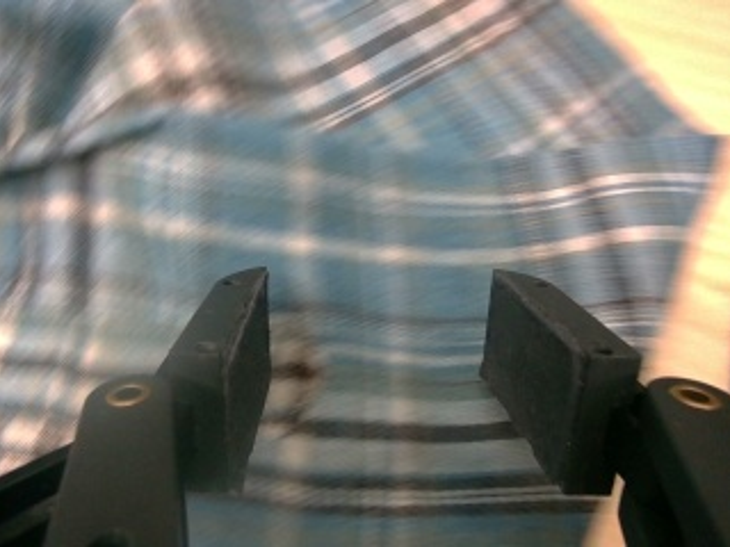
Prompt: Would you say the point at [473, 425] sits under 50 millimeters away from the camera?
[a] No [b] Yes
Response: [a]

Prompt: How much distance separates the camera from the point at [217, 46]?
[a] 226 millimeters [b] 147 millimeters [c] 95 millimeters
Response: [b]

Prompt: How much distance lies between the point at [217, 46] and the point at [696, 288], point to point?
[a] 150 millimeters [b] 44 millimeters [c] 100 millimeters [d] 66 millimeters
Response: [a]

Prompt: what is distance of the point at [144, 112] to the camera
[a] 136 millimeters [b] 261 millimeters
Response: [a]

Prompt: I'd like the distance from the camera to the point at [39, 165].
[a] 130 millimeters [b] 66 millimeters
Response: [a]

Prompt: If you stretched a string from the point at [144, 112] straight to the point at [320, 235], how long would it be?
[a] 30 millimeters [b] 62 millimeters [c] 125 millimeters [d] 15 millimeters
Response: [b]

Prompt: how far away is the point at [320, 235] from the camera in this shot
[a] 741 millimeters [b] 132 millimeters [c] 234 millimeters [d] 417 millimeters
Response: [b]

